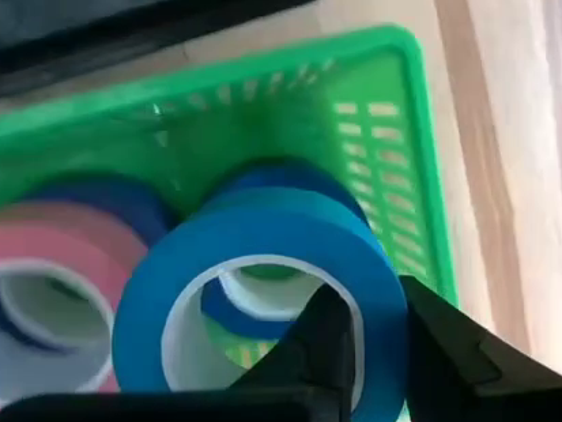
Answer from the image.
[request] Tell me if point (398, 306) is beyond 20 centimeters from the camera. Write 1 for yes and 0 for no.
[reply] 0
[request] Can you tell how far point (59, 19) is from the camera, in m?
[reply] About 0.140 meters.
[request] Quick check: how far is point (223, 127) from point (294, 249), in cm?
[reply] About 8.3 centimeters.
